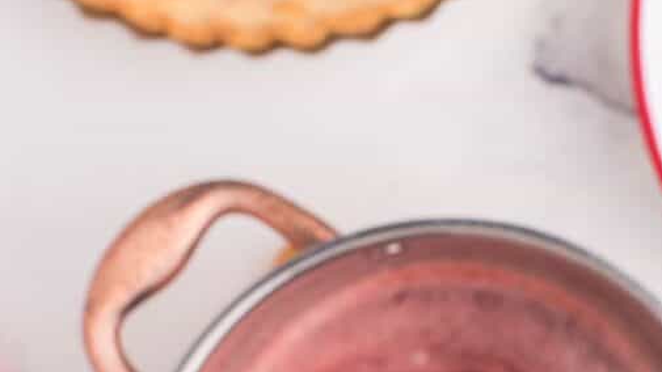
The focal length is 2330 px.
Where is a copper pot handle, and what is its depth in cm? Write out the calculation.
Pixel: (164, 262)
Endpoints: (89, 354), (253, 187)
Span in the image = sqrt((253 - 89)^2 + (354 - 187)^2) = 234 px
Real span: about 7.0 cm
Distance = focal length * real span / span in the image = 2330 * 7.0 / 234 = 69.7 cm
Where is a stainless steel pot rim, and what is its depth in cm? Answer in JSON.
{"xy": [403, 236], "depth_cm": 70.4}
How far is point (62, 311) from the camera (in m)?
0.77
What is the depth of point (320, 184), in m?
0.77
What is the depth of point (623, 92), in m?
0.77
